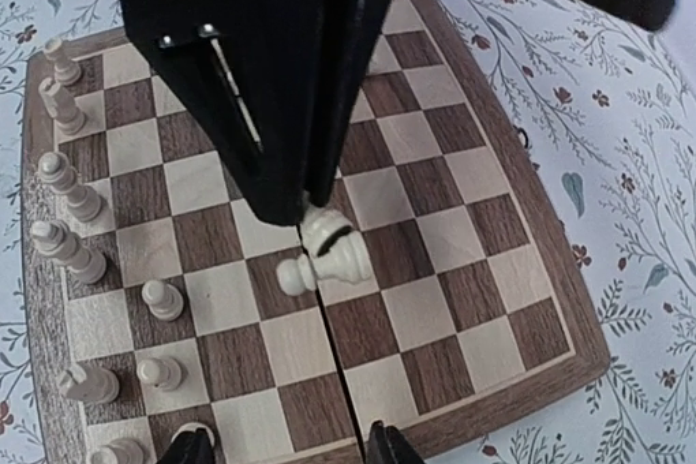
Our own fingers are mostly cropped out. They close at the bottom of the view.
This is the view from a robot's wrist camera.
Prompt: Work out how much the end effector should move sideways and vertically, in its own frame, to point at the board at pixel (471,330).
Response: right: 9.0 cm; down: 5.1 cm

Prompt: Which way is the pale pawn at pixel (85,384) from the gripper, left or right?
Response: left

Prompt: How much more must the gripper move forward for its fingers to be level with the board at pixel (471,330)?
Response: 9.8 cm

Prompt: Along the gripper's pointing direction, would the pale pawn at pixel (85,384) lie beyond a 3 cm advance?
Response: yes

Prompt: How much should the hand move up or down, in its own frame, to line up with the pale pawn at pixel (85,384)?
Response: down: 4.3 cm

